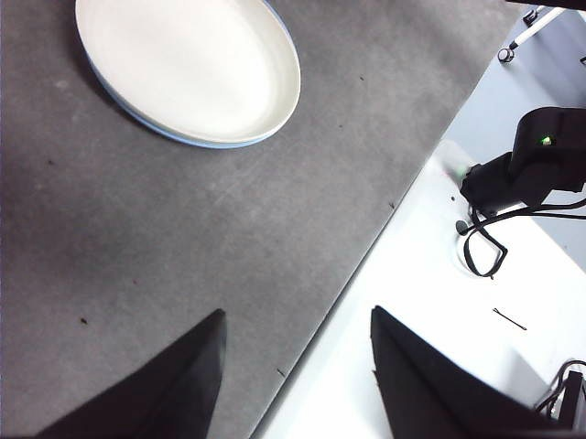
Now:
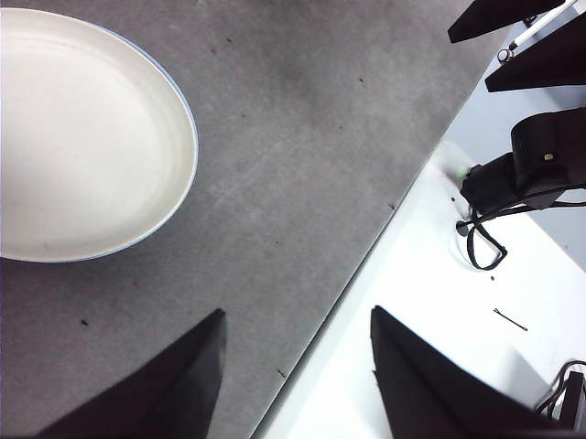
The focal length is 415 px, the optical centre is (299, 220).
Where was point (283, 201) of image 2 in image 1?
[283, 200]
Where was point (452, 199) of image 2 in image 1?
[452, 199]
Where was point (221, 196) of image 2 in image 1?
[221, 194]
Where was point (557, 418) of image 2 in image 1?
[556, 417]
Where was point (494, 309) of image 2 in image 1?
[494, 309]
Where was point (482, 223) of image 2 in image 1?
[484, 226]
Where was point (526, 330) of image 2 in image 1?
[526, 330]
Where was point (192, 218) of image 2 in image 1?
[192, 216]
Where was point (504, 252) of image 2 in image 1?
[505, 251]
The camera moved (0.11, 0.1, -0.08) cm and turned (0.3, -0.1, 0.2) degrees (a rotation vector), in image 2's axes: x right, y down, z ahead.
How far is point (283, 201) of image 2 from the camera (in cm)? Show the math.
Match in image 1: (283, 200)
Lens distortion: small
With the camera's turn undone = (283, 200) rotated by (-0.3, 0.1, -0.2) degrees = (284, 202)
Shift in x = 284 - 283 = 1 px, too small to triangulate
Depth by eye ~ 40.3 cm
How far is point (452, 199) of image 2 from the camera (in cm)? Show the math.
Match in image 1: (452, 199)
Lens distortion: small
With the camera's turn undone = (452, 199) rotated by (-0.3, 0.1, -0.2) degrees = (453, 201)
Shift in y = 201 - 199 = 2 px, too small to triangulate
Depth by eye ~ 51.4 cm
